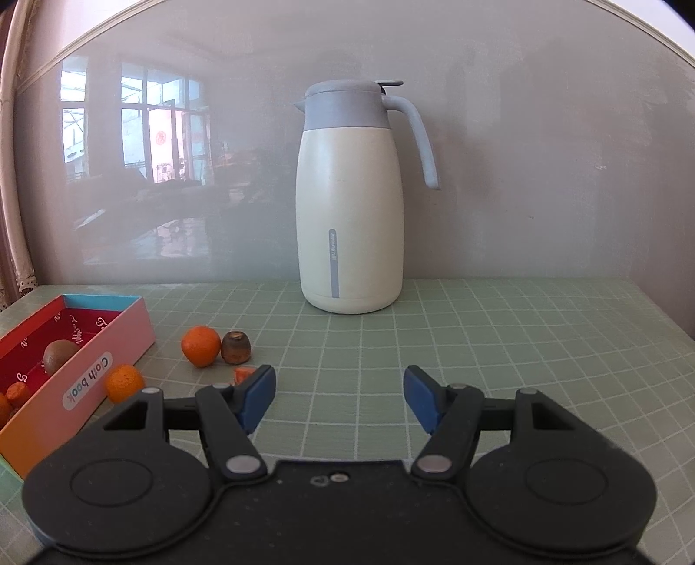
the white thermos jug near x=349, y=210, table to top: 25 centimetres.
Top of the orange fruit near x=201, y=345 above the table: 4 centimetres.
